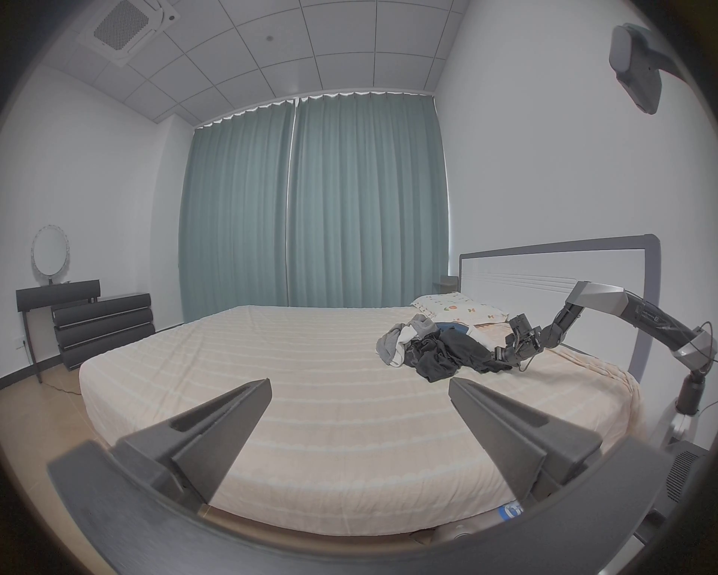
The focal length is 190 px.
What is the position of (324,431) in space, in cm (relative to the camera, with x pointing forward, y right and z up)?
(35.0, -7.1, -30.6)

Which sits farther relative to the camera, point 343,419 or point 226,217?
point 226,217

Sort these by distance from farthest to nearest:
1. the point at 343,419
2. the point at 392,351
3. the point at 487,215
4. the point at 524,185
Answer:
the point at 487,215, the point at 524,185, the point at 392,351, the point at 343,419

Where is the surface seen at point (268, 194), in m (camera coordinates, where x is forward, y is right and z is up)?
(1.911, -0.985, 1.021)

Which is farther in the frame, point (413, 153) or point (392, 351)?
point (413, 153)

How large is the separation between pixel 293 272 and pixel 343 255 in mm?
562

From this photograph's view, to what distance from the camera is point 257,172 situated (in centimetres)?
188.5

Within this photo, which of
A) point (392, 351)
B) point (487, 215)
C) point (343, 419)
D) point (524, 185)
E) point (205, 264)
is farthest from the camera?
point (205, 264)

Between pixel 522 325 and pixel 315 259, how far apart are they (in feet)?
5.970

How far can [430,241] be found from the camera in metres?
1.929

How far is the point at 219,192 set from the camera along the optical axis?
6.309 ft

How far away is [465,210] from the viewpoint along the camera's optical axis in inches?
58.91

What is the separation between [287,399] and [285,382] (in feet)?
0.297

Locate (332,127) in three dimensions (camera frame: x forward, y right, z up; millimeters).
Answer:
(1805, -285, 1806)

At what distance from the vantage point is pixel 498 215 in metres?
1.053

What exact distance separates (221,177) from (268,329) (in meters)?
2.174

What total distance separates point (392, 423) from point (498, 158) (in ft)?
5.007

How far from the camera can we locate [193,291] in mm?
2072

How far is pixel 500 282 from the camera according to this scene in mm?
1037

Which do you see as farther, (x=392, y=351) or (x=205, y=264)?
(x=205, y=264)

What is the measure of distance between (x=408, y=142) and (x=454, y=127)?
0.535 meters

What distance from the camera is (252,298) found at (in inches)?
80.63

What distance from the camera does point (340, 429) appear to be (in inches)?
14.22
